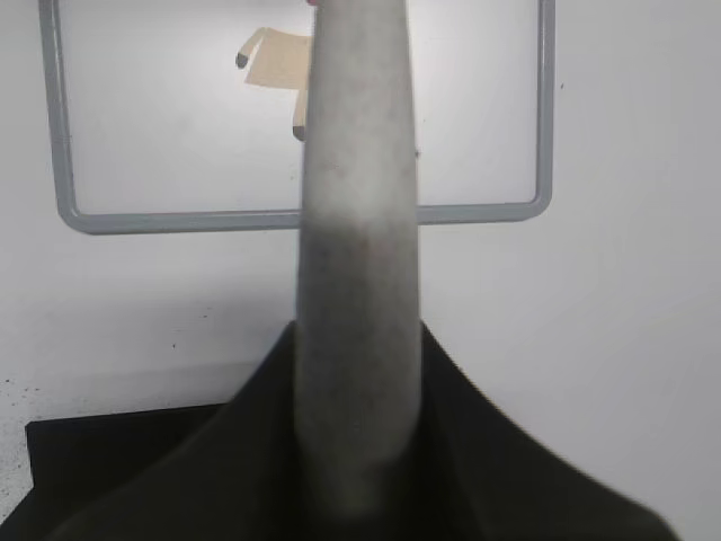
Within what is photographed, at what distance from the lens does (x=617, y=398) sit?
0.931 ft

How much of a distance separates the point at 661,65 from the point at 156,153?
237 millimetres

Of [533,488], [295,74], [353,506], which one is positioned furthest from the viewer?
[295,74]

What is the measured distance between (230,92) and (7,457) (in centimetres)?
20.1

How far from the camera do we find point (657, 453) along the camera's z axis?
289 mm

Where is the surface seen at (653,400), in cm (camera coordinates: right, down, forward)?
(14.9, 7.7, 28.5)

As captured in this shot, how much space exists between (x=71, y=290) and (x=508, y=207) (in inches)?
8.13

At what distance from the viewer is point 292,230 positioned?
0.863ft

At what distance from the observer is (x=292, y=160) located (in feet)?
0.826

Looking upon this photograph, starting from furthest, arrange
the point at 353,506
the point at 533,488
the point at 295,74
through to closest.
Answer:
the point at 295,74, the point at 353,506, the point at 533,488

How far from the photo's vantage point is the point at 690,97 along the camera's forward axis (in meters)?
0.265

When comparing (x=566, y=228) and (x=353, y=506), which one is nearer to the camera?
(x=353, y=506)

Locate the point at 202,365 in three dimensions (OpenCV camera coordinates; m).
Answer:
(-0.077, 0.056, 0.266)

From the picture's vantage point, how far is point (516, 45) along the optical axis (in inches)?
9.99

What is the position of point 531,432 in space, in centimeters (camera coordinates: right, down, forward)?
(8.6, 9.3, 28.3)

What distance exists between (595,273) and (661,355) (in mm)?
56

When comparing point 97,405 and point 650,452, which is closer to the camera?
point 97,405

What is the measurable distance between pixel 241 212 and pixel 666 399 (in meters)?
0.233

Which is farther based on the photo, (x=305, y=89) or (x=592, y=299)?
(x=592, y=299)

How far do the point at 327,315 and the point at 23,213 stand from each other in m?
0.224

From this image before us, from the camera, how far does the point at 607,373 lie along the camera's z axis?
282 mm

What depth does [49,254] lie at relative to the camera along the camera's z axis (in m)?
0.253

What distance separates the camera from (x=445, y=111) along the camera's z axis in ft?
0.835
